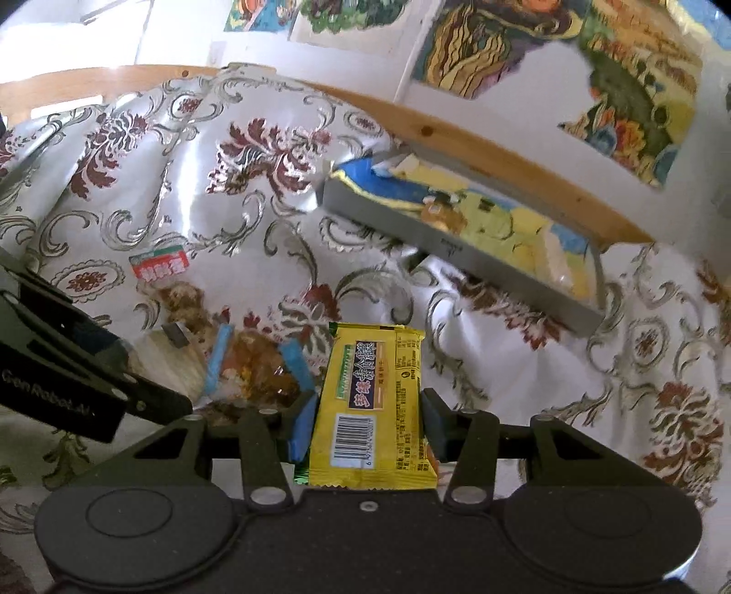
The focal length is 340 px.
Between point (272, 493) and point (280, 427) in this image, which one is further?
point (280, 427)

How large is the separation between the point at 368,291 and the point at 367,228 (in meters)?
0.144

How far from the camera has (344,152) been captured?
43.1 cm

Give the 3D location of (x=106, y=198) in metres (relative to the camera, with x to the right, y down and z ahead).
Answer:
(-0.297, -0.132, 0.285)

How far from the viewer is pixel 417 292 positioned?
270 mm

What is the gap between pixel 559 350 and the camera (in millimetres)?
266

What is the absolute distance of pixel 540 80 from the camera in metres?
0.451

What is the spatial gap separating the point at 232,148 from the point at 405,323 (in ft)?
1.008

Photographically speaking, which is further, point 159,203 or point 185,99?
point 185,99

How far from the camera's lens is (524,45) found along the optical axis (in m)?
0.427

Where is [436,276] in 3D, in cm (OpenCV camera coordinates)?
(6.3, -3.6, 31.6)

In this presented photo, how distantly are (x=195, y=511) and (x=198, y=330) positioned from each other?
0.217m

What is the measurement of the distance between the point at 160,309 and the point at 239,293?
7.6 centimetres

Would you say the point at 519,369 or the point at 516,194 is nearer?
the point at 519,369

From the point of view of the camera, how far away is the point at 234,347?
24.3cm

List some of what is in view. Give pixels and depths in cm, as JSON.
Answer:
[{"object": "tray", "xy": [457, 246], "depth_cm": 33.8}, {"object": "yellow snack packet", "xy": [375, 402], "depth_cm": 14.1}]

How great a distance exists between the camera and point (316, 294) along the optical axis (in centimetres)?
30.3

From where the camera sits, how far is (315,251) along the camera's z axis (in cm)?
29.1
